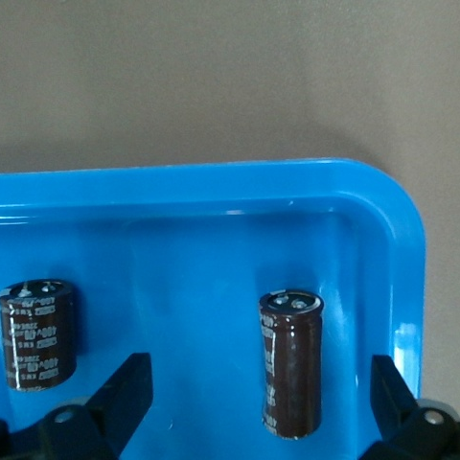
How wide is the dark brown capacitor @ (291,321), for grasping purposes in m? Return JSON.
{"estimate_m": 0.024}
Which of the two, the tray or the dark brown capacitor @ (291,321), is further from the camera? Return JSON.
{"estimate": "tray"}
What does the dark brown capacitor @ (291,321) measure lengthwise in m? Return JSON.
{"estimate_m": 0.067}
